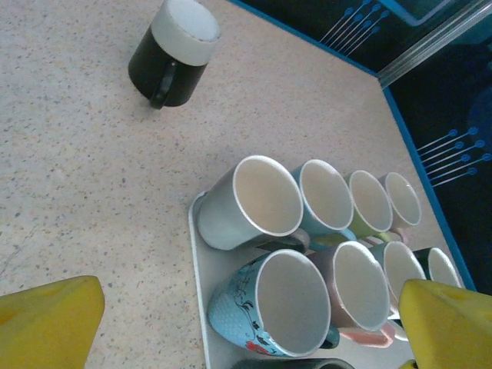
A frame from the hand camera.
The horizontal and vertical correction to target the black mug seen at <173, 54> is 9 centimetres to the left and 5 centimetres up.
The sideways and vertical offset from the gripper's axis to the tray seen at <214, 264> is 4 centimetres to the left and 15 centimetres down.
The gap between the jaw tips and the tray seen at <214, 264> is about 24 centimetres.
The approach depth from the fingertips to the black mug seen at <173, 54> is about 28 centimetres.
